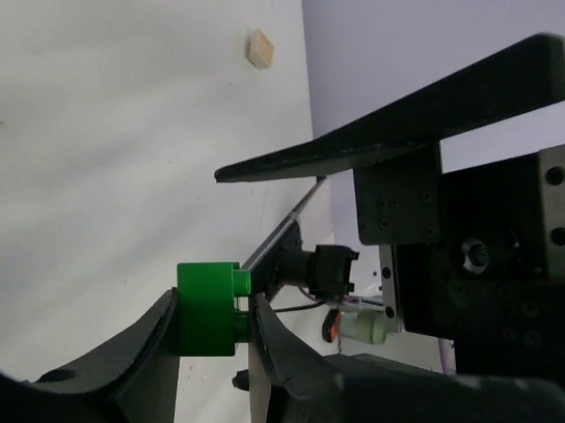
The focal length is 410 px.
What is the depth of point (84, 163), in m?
0.344
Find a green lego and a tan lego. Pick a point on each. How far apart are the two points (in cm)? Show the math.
Green lego: at (209, 309), depth ≈ 14.1 cm
Tan lego: at (261, 49), depth ≈ 54.4 cm
Gap across the image ≈ 29.7 cm
Depth gap = 54.4 - 14.1 = 40.3 cm
Total distance = √(gap across the image² + depth gap²) = √(29.7² + 40.3²) = 50.1 cm
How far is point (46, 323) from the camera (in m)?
0.329
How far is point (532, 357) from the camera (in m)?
0.140
